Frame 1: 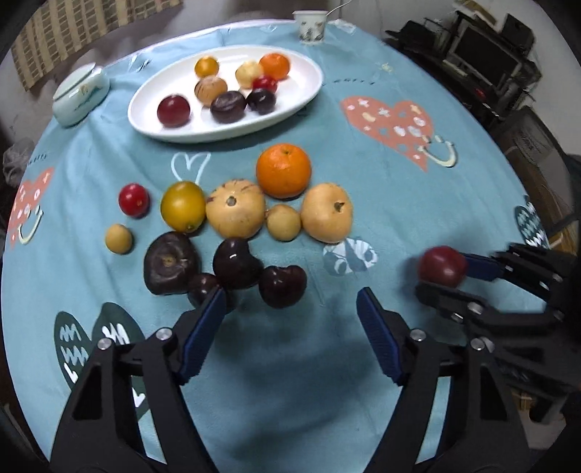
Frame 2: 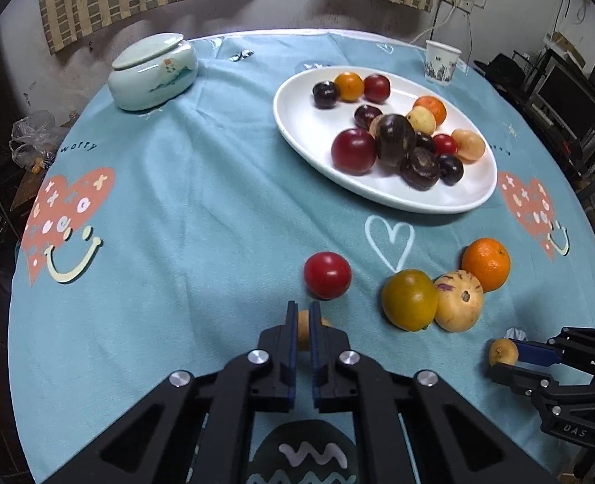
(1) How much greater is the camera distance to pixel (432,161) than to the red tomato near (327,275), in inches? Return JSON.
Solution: {"estimate_in": 1.9}
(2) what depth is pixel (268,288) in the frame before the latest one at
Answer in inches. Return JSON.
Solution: {"estimate_in": 5.4}
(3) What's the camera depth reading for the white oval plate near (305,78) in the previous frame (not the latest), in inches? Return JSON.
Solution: {"estimate_in": 9.6}
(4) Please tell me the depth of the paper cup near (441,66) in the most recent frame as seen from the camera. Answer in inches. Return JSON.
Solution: {"estimate_in": 12.5}
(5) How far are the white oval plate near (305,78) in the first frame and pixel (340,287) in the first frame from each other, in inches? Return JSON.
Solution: {"estimate_in": 10.3}
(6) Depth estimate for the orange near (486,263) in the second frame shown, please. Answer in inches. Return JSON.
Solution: {"estimate_in": 6.1}
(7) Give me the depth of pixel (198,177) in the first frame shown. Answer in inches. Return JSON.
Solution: {"estimate_in": 7.3}
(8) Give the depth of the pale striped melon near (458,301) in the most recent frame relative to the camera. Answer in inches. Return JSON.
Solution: {"estimate_in": 5.6}
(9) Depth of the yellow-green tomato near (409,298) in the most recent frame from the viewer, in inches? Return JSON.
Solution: {"estimate_in": 5.5}
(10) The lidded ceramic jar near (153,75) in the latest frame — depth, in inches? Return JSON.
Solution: {"estimate_in": 8.7}
